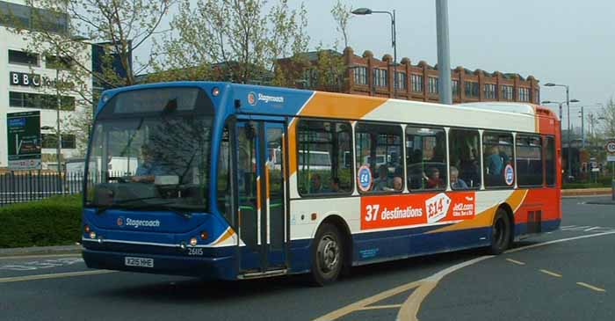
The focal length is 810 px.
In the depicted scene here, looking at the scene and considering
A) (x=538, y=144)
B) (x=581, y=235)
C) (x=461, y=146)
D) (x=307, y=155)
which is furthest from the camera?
(x=581, y=235)

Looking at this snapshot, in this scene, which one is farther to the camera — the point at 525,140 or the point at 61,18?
the point at 61,18

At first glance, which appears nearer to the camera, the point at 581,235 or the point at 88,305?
the point at 88,305

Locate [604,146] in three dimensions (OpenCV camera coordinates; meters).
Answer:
(27.92, -1.32, 76.25)

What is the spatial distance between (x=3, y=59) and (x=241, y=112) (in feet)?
245

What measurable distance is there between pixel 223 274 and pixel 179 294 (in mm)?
1583

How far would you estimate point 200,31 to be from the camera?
25.1m

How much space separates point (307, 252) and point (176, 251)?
6.92ft

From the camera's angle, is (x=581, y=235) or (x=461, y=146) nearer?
(x=461, y=146)

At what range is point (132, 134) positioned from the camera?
34.9ft

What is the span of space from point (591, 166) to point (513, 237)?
57.4 metres

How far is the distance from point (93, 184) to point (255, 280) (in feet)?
10.6

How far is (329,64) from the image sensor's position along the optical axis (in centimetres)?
2706

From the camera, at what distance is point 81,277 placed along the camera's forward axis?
42.5ft

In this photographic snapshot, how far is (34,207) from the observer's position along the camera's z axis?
61.0 feet

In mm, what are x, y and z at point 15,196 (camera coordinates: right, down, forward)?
(-8433, 1040, 23375)

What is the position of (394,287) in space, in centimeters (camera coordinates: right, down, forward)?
(127, 186, 1188)

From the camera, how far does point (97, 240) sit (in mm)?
10641

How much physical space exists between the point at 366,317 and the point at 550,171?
10.6 metres

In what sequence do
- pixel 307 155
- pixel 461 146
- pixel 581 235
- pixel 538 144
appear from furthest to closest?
pixel 581 235 > pixel 538 144 > pixel 461 146 > pixel 307 155

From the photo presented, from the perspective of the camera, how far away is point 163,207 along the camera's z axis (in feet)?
33.2

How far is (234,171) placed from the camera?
10219 millimetres

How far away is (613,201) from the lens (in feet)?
134
